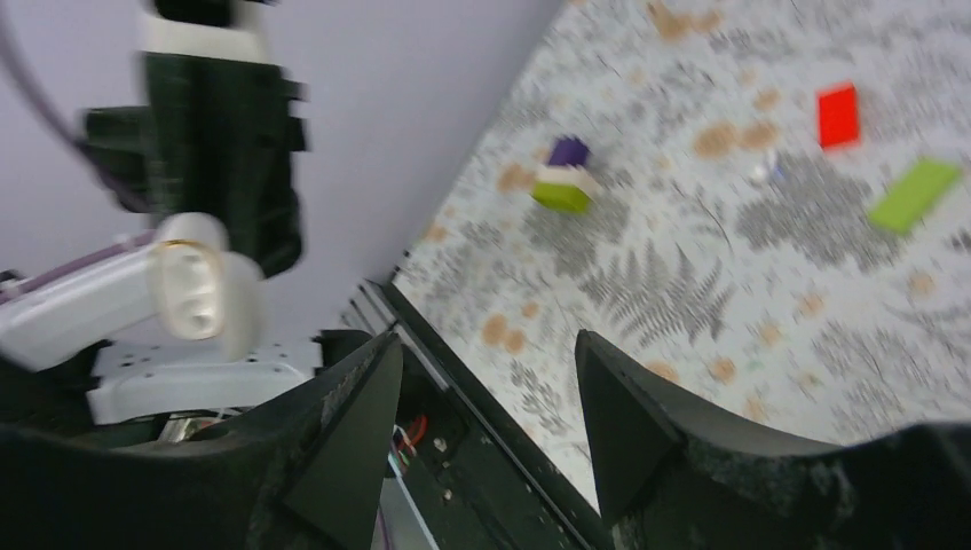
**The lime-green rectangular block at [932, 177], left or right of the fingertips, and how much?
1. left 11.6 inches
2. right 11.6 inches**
2.

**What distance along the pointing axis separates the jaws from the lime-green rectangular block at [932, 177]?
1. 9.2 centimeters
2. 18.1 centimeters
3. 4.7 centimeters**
2.

